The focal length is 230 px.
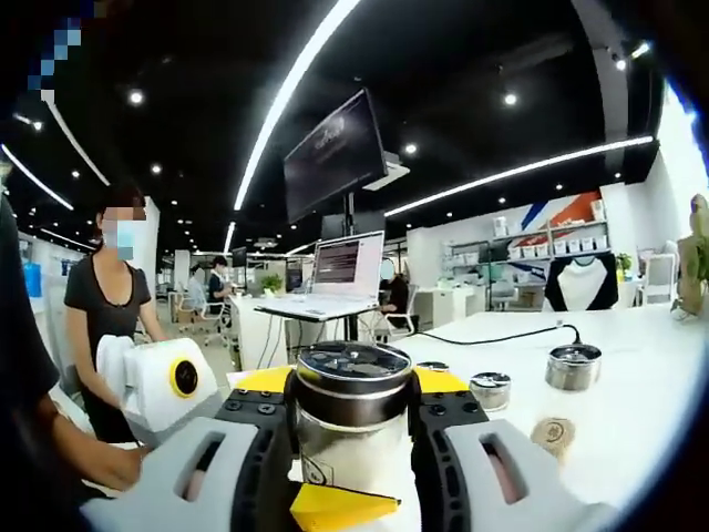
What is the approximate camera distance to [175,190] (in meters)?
3.615

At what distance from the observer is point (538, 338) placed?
1.592 ft

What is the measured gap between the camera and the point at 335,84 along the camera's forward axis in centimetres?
204.8

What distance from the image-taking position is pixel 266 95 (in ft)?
6.549

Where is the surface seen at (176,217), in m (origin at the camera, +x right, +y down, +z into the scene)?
(-4.671, -1.274, 4.841)

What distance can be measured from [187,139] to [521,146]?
5.101m

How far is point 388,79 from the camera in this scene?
195.5cm

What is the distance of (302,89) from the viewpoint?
2083 mm

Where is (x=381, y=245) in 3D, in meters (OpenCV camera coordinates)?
(0.096, -0.067, 0.766)

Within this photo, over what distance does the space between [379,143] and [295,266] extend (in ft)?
18.158

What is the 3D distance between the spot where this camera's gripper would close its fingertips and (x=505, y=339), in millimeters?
616

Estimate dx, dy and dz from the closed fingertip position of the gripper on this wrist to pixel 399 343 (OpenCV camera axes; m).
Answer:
(0.131, 0.178, 0.543)

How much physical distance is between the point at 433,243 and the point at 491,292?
2.484 meters

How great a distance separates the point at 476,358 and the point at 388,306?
1958mm

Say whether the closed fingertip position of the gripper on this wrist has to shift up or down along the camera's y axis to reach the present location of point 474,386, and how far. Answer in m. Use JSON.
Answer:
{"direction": "down", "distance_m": 0.059}

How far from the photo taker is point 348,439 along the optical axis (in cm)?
7.6

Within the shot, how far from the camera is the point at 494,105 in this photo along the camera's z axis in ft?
6.663

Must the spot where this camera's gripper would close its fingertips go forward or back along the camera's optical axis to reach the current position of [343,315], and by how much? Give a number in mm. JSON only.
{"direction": "forward", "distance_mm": 509}

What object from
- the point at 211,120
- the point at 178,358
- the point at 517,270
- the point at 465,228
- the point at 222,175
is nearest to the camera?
the point at 178,358

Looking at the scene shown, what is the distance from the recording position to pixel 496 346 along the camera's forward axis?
511 millimetres

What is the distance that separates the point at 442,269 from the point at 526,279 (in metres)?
2.077

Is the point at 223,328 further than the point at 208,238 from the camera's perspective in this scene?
No

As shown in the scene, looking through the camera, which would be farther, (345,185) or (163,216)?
(163,216)

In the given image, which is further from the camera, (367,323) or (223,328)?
(223,328)

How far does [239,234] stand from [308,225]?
2.092 metres

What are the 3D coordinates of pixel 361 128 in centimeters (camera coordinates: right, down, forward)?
(3.0, -44.0, 65.5)

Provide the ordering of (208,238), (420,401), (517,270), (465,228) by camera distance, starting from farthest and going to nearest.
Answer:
(208,238), (465,228), (517,270), (420,401)
